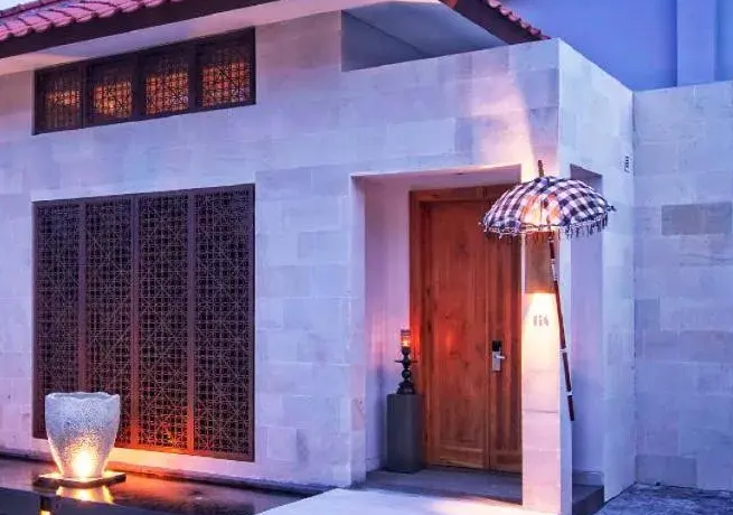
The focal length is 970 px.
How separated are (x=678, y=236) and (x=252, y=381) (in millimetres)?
4331

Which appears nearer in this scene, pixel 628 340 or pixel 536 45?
pixel 536 45

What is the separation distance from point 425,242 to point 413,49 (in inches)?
77.7

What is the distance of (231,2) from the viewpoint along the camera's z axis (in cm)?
802

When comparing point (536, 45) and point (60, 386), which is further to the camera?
point (60, 386)

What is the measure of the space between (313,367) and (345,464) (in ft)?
2.84

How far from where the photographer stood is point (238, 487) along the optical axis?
863 centimetres

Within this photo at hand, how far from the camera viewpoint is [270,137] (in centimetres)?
876

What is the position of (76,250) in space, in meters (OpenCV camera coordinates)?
(-3.00, -0.08, 9.87)

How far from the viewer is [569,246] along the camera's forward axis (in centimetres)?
770

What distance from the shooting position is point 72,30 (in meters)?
8.88

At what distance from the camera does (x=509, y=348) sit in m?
9.16

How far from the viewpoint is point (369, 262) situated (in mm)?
9073

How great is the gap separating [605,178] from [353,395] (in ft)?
9.79

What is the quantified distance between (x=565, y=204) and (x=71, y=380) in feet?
18.4

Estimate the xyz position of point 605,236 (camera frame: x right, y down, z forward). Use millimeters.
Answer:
(2108, -184, 8644)

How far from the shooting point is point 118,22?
862 centimetres

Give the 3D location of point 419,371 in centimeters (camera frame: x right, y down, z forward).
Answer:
(50, 109, 934)

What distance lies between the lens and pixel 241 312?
8.85 m

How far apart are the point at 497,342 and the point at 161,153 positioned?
370 cm

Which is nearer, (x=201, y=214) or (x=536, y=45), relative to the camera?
(x=536, y=45)
